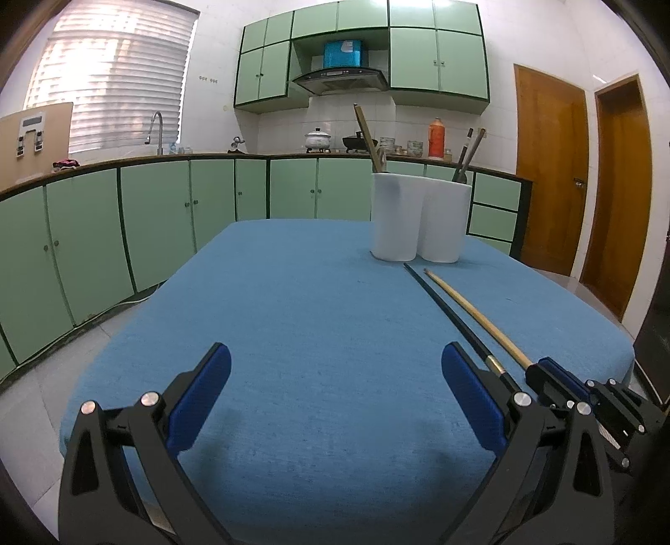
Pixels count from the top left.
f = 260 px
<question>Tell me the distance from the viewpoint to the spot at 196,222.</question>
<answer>4.7 ft</answer>
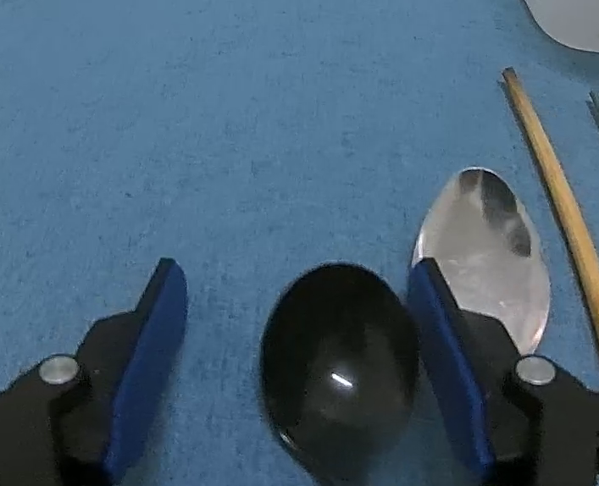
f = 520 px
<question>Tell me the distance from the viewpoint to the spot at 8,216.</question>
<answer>0.5 ft</answer>
